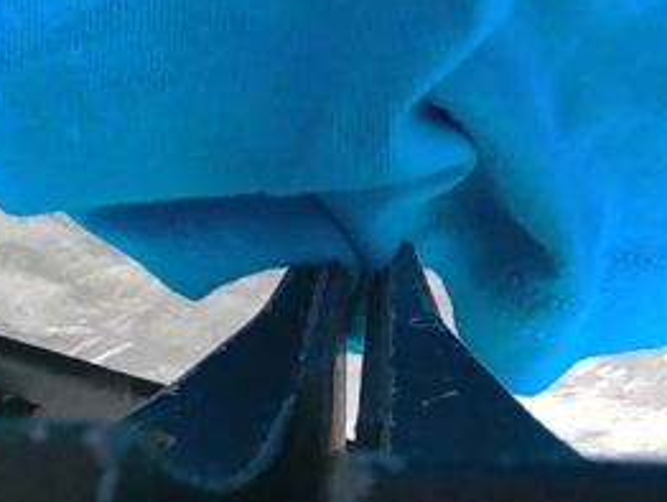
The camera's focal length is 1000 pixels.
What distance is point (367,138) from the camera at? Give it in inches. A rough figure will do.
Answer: 5 inches
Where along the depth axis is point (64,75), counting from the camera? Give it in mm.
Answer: 131 millimetres
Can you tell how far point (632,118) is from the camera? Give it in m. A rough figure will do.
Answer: 0.15 metres
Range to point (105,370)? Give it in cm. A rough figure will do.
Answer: 20 centimetres
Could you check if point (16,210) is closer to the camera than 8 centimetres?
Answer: No
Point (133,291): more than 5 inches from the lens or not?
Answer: Yes
